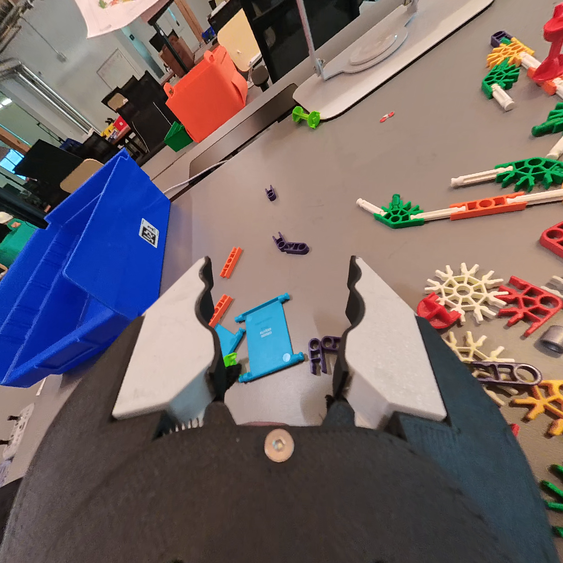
<question>Depth estimate for pixel <13, 43>, please.
A) 8.100 m
B) 4.508 m
C) 2.509 m</question>
<answer>B</answer>
<question>pixel <433, 297> or pixel <248, 320> nearer to camera
A) pixel <433, 297>
B) pixel <248, 320></question>
<answer>A</answer>
<question>What is the distance between the camera and pixel <58, 215>?
A) 0.874 m
B) 1.792 m
C) 3.676 m
D) 0.426 m</question>
<answer>D</answer>
<question>Distance from camera: which is greater, pixel <52, 288> or pixel <359, 307>?
A) pixel <359, 307>
B) pixel <52, 288></question>
<answer>B</answer>
<question>Give the depth of pixel <212, 173> relative to the camera.
A) 0.088 m
B) 0.249 m
C) 0.417 m
D) 0.148 m</question>
<answer>C</answer>
